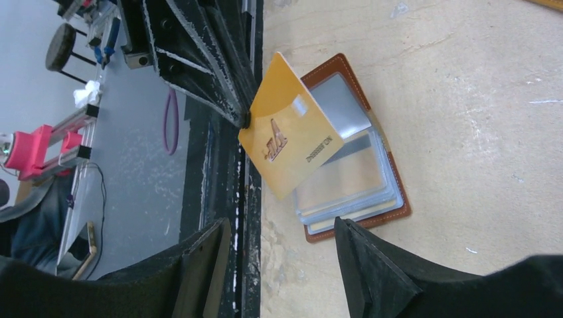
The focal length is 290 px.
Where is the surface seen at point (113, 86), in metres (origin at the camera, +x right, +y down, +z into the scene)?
(-0.426, -0.187, 0.702)

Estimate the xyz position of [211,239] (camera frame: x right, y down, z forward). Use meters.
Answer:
(-0.029, 0.030, 0.111)

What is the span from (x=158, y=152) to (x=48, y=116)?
2.32m

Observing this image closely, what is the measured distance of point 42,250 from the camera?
0.84 m

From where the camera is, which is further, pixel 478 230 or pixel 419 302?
pixel 478 230

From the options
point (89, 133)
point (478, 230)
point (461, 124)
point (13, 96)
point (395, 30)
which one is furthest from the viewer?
point (13, 96)

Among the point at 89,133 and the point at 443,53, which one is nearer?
the point at 443,53

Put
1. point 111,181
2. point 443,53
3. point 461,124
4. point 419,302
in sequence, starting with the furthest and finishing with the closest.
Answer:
point 111,181
point 443,53
point 461,124
point 419,302

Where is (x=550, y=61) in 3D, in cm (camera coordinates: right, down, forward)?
(18.7, -7.1, 20.2)

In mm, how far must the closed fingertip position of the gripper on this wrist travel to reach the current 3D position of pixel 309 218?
130

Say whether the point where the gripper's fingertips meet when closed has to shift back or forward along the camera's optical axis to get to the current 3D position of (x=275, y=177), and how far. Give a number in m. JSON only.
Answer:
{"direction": "forward", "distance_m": 0.033}

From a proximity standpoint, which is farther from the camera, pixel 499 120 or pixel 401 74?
pixel 401 74

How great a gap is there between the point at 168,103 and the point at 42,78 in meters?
2.37

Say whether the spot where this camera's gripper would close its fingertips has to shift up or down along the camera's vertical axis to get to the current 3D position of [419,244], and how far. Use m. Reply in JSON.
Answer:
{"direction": "down", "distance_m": 0.030}

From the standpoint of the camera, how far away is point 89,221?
58.2 centimetres

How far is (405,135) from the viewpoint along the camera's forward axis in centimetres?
25.3

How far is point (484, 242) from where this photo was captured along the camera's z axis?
20.2 cm

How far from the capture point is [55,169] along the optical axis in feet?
2.56

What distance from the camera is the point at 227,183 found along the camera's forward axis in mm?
377

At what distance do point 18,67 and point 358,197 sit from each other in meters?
2.79

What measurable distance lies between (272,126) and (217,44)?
0.06 meters

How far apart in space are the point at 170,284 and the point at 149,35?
0.18 metres

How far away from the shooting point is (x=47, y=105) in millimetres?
2154

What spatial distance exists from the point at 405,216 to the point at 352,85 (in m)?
0.12

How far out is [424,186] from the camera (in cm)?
23.4

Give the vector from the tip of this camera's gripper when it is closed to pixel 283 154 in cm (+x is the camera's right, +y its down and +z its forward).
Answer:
(0.1, -4.0, 1.7)

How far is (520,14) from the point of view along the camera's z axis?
22.0cm
